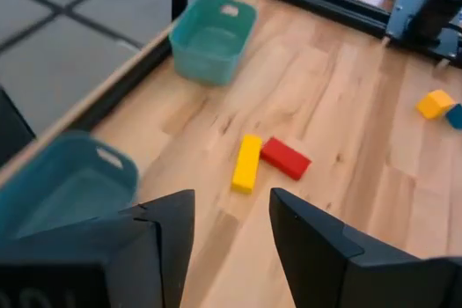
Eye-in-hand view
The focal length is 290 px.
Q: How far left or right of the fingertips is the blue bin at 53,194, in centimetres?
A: left by 17.7 centimetres
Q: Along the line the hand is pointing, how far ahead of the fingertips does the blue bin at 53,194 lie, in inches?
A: around 7.1 inches
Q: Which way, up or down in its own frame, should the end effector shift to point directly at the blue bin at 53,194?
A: down
